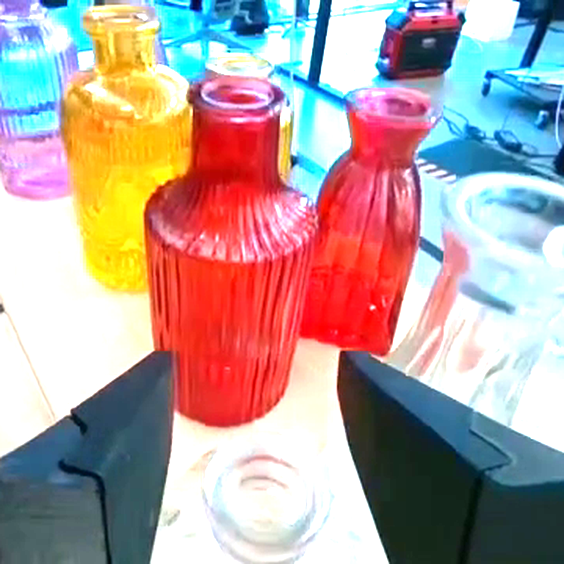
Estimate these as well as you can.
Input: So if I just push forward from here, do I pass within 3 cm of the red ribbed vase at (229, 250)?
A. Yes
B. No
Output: A
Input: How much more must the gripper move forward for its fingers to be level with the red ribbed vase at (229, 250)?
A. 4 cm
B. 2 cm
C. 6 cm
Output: C
